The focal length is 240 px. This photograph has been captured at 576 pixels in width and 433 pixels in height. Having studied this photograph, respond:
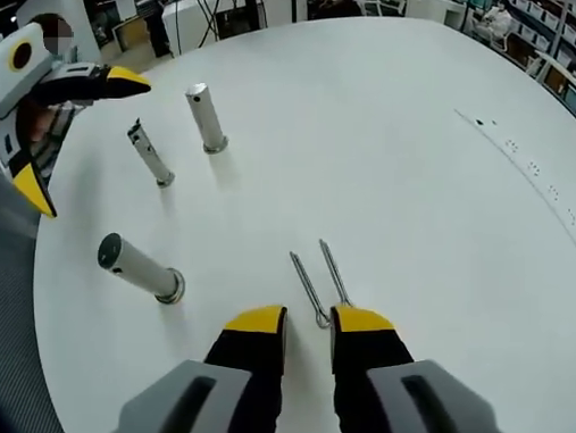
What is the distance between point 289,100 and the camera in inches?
9.80

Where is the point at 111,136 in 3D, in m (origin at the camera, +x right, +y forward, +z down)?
(-0.250, 0.258, -0.106)

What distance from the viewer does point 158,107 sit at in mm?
278

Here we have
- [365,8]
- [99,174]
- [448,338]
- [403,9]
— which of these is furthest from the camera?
[403,9]

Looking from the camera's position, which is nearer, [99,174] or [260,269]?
[260,269]

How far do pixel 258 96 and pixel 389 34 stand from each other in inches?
15.55

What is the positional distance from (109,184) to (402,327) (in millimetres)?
295

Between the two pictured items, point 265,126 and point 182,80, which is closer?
point 265,126

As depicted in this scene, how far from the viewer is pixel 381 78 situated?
27.0 cm

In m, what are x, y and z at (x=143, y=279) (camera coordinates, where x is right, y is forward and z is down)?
(-0.080, 0.113, 0.036)

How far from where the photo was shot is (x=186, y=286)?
5.88 inches

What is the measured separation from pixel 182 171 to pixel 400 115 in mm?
232

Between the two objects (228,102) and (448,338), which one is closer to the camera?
(448,338)

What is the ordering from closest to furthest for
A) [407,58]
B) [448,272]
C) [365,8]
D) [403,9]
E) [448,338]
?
[448,338] → [448,272] → [407,58] → [365,8] → [403,9]

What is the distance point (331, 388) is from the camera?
11.1 cm

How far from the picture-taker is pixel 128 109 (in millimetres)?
293

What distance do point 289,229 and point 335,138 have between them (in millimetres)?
102

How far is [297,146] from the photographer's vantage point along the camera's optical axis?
20.9cm

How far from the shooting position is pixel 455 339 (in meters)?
0.113

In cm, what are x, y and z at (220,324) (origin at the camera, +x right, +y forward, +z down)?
(-4.2, 13.6, 6.8)

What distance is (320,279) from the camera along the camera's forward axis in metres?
0.147

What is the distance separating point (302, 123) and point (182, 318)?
0.201m

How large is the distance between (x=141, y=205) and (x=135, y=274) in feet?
0.347
